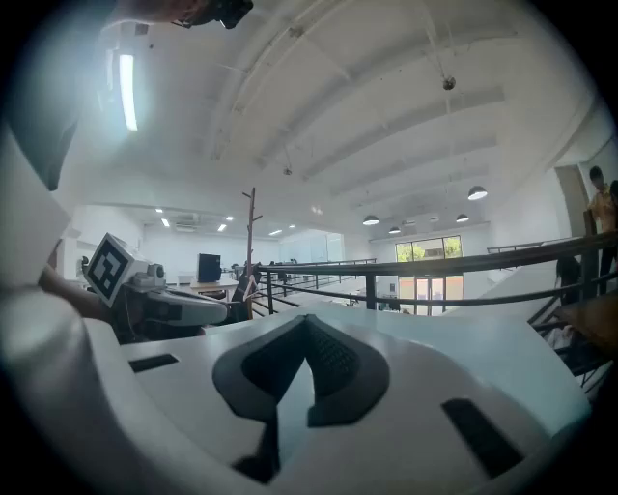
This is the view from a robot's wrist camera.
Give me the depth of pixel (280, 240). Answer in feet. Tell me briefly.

In this image, the depth of pixel (280, 240) is roughly 18.4 feet.

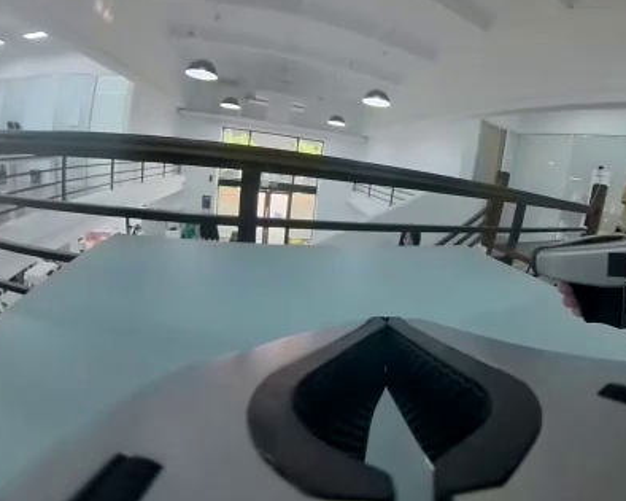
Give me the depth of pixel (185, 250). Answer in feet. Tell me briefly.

In this image, the depth of pixel (185, 250) is roughly 2.1 feet.

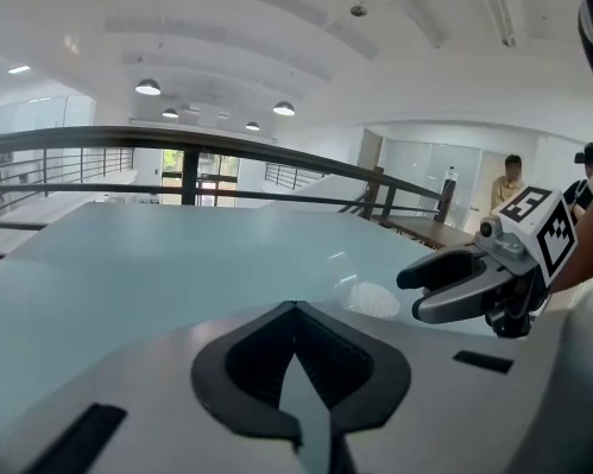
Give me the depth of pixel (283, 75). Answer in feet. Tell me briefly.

In this image, the depth of pixel (283, 75) is roughly 11.6 feet.

